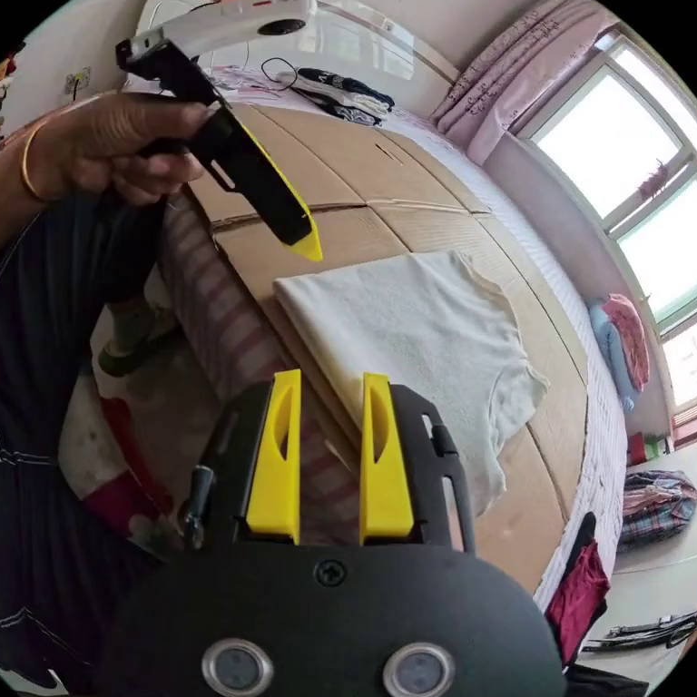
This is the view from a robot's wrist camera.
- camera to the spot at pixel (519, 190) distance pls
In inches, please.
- 109.8 in
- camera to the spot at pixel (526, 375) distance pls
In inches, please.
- 28.2 in
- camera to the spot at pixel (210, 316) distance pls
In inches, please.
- 19.0 in
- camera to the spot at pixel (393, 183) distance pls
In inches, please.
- 38.3 in
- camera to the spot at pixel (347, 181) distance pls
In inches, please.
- 31.3 in
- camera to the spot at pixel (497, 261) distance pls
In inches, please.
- 44.6 in
